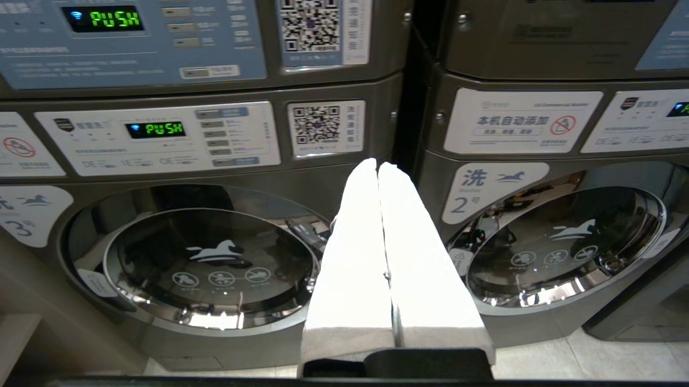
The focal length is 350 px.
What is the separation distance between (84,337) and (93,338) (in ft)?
0.070

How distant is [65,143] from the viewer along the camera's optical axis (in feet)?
1.481

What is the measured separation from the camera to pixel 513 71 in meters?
0.431

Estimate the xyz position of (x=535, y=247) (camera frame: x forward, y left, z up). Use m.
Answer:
(0.753, -0.407, -0.107)

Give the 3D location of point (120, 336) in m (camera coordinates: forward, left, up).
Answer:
(0.976, 0.628, -0.389)

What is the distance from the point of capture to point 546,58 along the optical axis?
0.419m

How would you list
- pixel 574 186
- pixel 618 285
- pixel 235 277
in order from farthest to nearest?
pixel 618 285
pixel 235 277
pixel 574 186

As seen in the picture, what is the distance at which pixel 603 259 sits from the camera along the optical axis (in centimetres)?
82.6

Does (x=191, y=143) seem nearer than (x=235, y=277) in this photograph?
Yes

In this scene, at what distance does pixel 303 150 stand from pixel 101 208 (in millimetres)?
347

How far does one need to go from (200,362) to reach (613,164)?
1152 mm

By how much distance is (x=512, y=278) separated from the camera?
32.87 inches

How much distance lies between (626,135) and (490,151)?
19.7 centimetres

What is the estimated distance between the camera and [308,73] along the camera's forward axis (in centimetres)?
41.6

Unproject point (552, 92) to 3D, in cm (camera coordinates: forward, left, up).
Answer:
(45.5, -26.8, 13.7)

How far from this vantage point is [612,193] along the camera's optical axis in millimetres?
639

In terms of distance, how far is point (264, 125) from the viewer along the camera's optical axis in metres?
0.458

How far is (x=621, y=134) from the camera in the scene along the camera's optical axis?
51.1 cm

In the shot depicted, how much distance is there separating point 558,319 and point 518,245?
1.554ft

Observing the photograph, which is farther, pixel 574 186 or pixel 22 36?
pixel 574 186

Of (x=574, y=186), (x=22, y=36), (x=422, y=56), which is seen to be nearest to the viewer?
(x=22, y=36)

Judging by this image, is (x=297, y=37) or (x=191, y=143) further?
(x=191, y=143)

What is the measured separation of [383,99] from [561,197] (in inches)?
15.67
